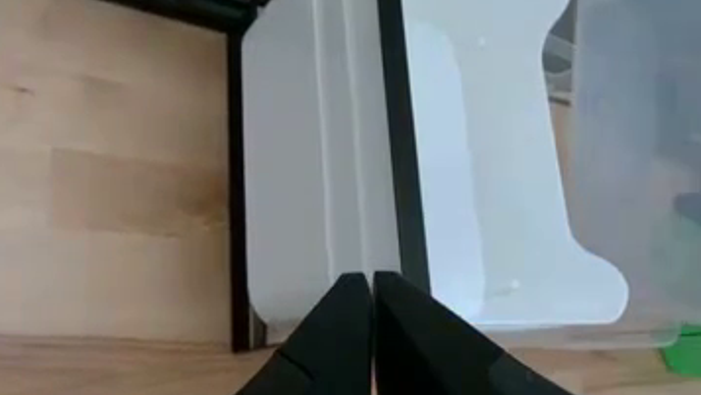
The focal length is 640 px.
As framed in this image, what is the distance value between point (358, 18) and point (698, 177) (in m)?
0.21

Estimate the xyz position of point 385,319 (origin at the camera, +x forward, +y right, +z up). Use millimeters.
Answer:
(89, 5, -17)

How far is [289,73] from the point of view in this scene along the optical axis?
1.014ft

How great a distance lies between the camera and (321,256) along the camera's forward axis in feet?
0.85

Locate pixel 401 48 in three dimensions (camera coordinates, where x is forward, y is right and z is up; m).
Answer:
(0.248, 0.019, 0.058)

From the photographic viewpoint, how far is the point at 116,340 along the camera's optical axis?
1.046ft

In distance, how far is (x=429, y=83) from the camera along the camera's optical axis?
395 millimetres

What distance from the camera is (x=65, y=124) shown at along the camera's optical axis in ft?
1.08

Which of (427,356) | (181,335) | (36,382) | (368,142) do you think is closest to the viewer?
(427,356)

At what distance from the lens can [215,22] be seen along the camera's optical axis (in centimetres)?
39.7

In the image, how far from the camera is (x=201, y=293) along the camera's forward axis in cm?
35.5

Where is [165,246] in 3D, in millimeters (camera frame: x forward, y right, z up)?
(348, -103, -27)

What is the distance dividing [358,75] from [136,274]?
0.546ft

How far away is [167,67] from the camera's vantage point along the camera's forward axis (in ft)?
1.23

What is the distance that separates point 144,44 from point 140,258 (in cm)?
12.8

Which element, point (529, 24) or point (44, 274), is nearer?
point (44, 274)

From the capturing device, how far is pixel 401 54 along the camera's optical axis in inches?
9.74

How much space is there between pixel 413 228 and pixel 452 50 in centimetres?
22.0

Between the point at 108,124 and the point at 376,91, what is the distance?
175 mm

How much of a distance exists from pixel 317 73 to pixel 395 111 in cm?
6.5

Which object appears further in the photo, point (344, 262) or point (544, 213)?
point (544, 213)

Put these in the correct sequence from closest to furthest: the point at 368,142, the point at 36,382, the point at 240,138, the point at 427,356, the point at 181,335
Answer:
the point at 427,356, the point at 368,142, the point at 36,382, the point at 181,335, the point at 240,138
